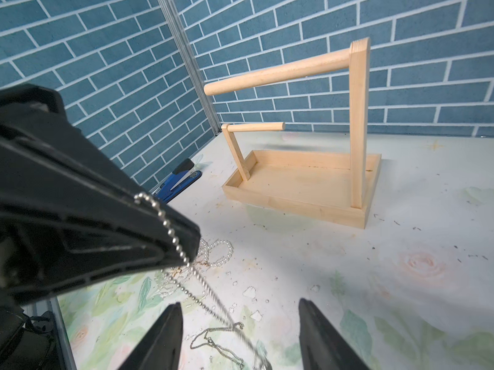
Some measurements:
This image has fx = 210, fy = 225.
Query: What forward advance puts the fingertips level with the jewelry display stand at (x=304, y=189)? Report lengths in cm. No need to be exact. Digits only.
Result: 35
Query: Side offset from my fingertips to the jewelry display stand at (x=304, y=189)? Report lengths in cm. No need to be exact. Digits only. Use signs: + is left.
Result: -15
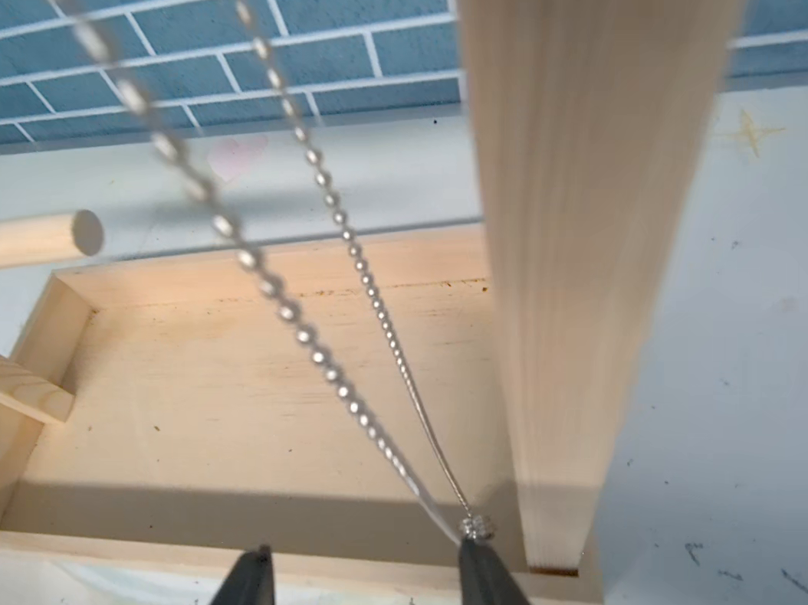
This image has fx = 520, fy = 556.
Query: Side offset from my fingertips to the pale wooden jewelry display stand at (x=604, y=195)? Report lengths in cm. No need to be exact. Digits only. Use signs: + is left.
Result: -2
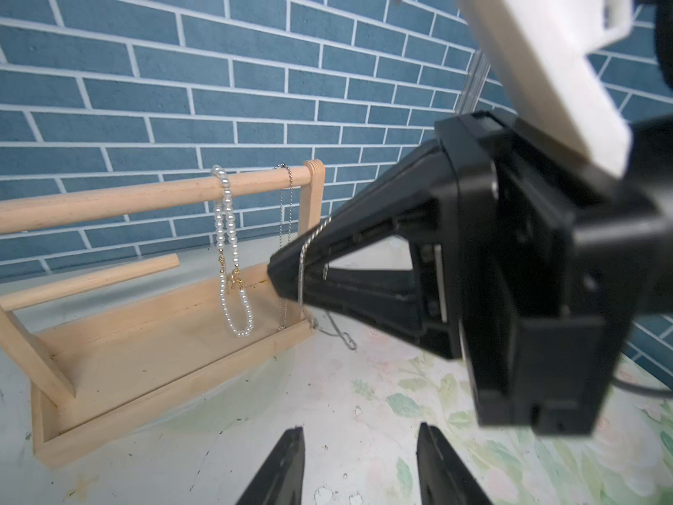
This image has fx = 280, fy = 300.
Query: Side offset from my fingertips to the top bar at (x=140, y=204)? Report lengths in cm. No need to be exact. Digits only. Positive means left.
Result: 14
